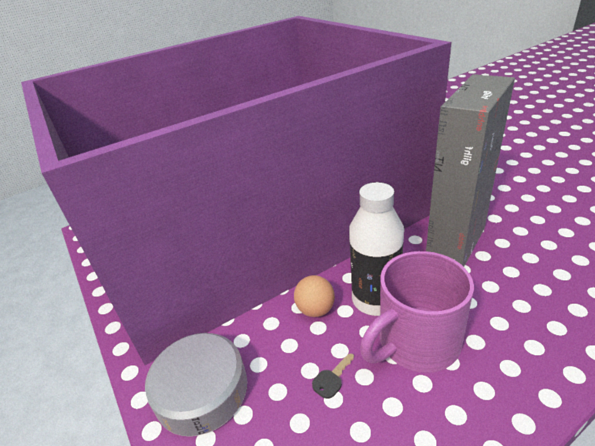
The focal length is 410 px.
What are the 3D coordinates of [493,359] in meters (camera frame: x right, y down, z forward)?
(0.178, 0.124, 0.376)

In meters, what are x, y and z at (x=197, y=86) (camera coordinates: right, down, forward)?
(-0.145, -0.200, 0.599)

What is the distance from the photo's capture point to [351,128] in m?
0.412

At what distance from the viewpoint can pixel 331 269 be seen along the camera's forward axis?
19.40 inches

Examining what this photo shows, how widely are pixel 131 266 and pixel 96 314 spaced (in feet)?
0.551

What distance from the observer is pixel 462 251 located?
44.7 cm

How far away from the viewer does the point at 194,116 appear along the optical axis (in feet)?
2.025

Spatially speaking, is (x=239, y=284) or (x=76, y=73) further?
(x=76, y=73)

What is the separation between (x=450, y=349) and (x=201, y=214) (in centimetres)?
24.7

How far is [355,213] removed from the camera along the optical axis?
1.555 ft

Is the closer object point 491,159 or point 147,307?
point 147,307

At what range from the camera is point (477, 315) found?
41.6 cm

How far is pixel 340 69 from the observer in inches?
23.15

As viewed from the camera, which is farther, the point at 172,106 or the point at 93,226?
the point at 172,106

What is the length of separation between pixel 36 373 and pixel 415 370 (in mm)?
1635

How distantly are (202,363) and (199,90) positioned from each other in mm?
403

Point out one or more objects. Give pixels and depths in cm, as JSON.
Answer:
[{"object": "box", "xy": [467, 163], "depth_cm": 39.0}, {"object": "mug", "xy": [414, 328], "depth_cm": 34.1}, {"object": "can", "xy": [197, 384], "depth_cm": 34.6}, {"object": "ball", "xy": [314, 295], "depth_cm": 41.1}]

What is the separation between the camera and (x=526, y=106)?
0.805 metres
